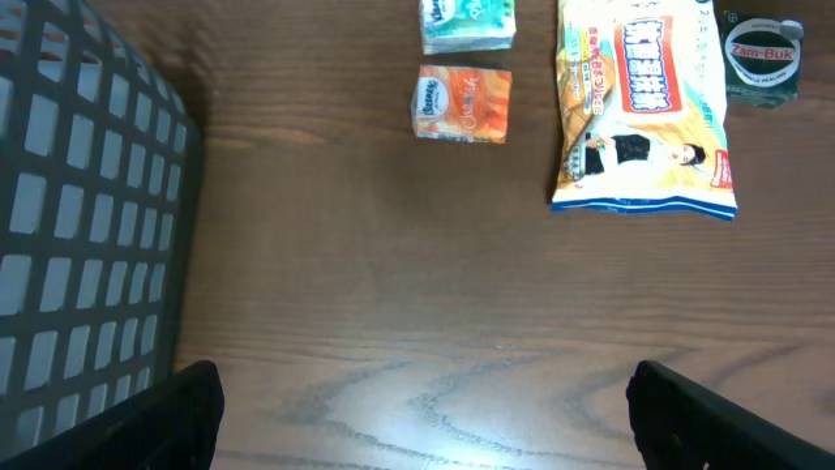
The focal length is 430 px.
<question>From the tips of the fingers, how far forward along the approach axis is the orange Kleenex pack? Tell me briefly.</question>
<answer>26.9 centimeters ahead.</answer>
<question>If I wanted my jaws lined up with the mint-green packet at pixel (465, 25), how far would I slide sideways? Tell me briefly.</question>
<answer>Something like 3.4 centimeters to the right.</answer>
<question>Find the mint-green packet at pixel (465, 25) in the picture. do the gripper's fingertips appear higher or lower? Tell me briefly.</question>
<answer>In the picture, the gripper's fingertips appear lower than the mint-green packet at pixel (465, 25).</answer>
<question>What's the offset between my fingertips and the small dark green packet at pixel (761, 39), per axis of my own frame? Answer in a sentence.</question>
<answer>The small dark green packet at pixel (761, 39) is 26.1 centimeters to the right, 6.5 centimeters up and 28.6 centimeters forward.</answer>
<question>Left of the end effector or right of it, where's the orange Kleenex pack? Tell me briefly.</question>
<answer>Right for the orange Kleenex pack.</answer>
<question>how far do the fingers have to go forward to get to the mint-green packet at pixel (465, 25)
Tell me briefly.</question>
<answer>The mint-green packet at pixel (465, 25) is 29.7 centimeters ahead.</answer>
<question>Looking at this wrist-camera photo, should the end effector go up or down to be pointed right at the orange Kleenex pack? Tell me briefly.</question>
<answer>Go up.</answer>
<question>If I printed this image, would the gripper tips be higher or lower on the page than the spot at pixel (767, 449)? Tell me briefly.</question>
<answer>The gripper tips are higher in the image.</answer>
